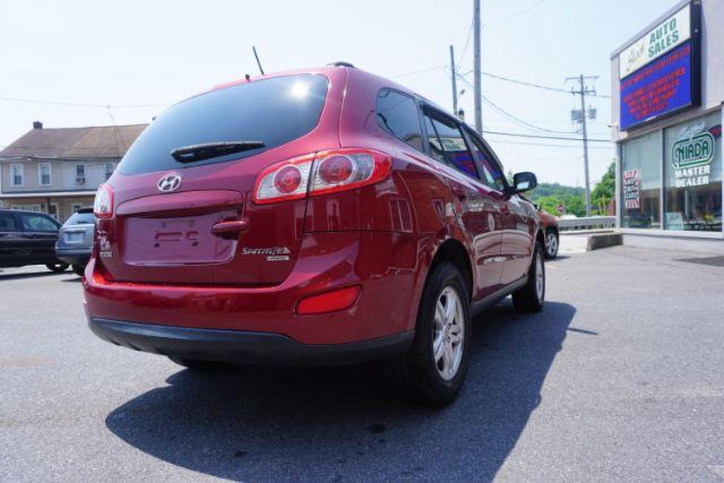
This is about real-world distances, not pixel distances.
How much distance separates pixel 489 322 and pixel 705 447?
9.40ft

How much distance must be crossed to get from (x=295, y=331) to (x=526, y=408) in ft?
4.74

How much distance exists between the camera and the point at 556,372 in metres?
3.48

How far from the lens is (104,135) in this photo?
35.7 meters

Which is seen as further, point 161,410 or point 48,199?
point 48,199

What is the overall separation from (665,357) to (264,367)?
9.39ft

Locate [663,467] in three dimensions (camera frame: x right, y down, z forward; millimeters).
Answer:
(1240, 928, 2176)

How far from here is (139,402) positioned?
10.2ft

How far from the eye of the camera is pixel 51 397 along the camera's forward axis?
3.21m

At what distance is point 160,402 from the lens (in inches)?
121

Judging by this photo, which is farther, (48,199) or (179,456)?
(48,199)

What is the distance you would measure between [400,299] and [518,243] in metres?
2.42

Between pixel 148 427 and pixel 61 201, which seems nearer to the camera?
pixel 148 427

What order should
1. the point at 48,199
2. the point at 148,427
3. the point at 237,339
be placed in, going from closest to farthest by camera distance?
the point at 237,339, the point at 148,427, the point at 48,199

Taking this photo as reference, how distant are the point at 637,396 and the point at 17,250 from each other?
1290cm

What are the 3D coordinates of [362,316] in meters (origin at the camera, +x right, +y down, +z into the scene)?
(0.00, 0.32, 2.23)

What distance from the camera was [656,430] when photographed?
254 cm

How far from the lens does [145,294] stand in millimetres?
2434

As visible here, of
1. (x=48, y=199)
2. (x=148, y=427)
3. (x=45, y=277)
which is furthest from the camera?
(x=48, y=199)

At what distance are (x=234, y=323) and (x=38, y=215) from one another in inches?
508

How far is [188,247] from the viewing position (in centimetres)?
239

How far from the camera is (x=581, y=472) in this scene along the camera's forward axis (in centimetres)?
215

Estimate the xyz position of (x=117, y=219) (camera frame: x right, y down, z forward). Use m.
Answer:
(-1.24, -0.11, 2.68)
